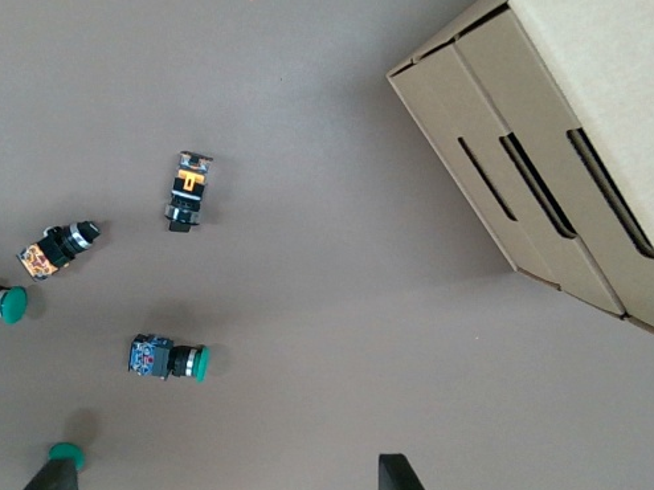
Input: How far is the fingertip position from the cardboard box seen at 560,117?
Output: approx. 24.6 centimetres
